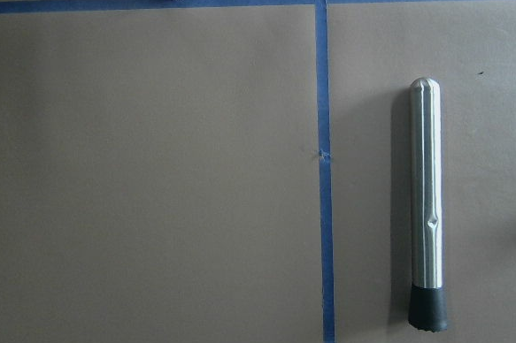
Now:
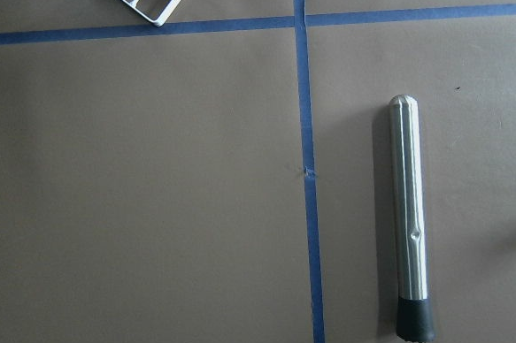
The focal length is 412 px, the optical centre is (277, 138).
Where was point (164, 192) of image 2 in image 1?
[175, 171]
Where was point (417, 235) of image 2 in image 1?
[434, 222]
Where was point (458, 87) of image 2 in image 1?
[481, 72]
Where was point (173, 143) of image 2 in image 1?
[186, 121]
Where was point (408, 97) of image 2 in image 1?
[430, 80]
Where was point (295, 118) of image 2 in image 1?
[312, 98]
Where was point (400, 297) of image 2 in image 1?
[413, 285]
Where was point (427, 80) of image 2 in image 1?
[450, 64]
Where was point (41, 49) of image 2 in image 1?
[51, 19]
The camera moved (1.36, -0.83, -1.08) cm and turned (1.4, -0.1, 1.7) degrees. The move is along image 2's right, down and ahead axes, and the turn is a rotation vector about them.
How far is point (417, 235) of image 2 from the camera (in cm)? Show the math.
In image 1: (434, 222)
Lens distortion: small
Without the rotation = (434, 222) rotated by (-1.4, 0.1, -1.7) degrees = (438, 228)
Disparity in x = 438 - 417 = 21 px
Pixels from centre = 438 - 277 = 161 px
Depth = (focal length * move right - pixels from centre * move ahead) / disparity = (412 * 1.36 - 161 * (-1.08)) / 21 = (560.32 - (-173.88)) / 21 = 734.2 / 21 = 35.0 cm
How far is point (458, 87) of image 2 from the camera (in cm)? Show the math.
In image 1: (481, 72)
Lens distortion: small
Without the rotation = (481, 72) rotated by (-1.4, 0.1, -1.7) degrees = (479, 76)
Disparity in x = 479 - 458 = 21 px
Pixels from centre = 479 - 277 = 202 px
Depth = (focal length * move right - pixels from centre * move ahead) / disparity = (412 * 1.36 - 202 * (-1.08)) / 21 = (560.32 - (-218.16)) / 21 = 778.48 / 21 = 37.1 cm
